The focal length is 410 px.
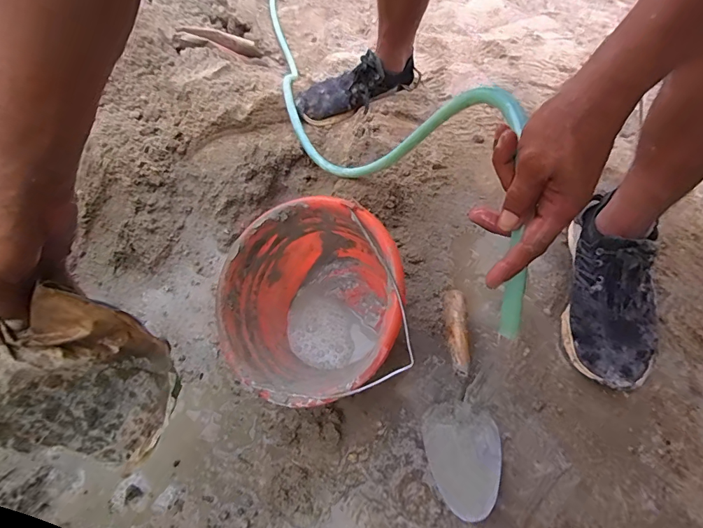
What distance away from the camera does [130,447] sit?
418mm

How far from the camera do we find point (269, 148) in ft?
2.649

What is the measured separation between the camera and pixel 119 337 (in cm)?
36.2

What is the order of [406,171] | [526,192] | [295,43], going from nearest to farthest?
1. [526,192]
2. [406,171]
3. [295,43]

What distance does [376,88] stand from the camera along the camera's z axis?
2.839 feet

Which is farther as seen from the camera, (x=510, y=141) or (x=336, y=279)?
(x=336, y=279)

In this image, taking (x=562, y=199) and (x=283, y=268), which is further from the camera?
(x=283, y=268)

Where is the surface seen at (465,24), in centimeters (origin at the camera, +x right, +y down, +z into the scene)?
(36.2, -76.4, 132.3)

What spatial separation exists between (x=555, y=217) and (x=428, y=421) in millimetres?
317

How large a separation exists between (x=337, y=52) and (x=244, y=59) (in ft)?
1.023

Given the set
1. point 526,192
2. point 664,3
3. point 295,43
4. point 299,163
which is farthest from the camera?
point 295,43

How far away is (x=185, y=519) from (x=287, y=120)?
2.381ft

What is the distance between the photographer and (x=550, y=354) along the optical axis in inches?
22.82

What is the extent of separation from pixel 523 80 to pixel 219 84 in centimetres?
70.4

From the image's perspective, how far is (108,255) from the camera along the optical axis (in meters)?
0.775

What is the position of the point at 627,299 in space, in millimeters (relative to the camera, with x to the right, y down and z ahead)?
(366, 47, 559)

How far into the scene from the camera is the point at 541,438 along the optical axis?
519mm

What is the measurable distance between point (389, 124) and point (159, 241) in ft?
1.671

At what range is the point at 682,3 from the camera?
0.267 meters

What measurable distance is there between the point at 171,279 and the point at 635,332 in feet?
2.463

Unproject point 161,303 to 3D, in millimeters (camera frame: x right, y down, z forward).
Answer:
(-351, 72, 741)

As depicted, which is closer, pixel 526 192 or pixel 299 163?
pixel 526 192

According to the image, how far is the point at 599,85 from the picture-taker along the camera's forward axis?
29.4cm
